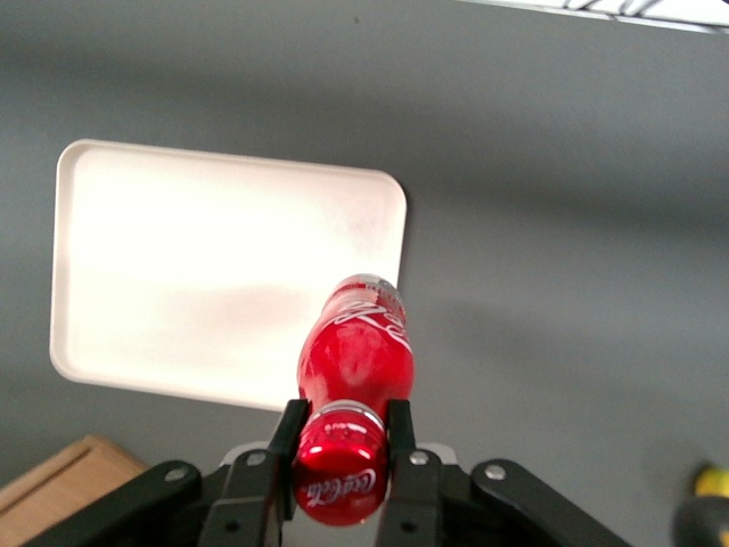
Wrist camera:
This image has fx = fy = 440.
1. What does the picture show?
A robot gripper holds a red Coca-Cola bottle over a grey surface, beside a pale tray and a wooden object.
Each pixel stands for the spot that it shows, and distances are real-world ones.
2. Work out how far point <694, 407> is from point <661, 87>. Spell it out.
Fourteen inches
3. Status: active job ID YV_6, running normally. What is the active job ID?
It is YV_6.
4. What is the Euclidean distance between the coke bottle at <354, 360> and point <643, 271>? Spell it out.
Seventeen inches
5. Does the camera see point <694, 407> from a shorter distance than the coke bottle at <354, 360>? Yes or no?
No
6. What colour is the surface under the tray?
The surface is grey.
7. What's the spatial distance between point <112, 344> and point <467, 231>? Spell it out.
Sixteen inches
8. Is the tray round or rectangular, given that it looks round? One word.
Rectangular
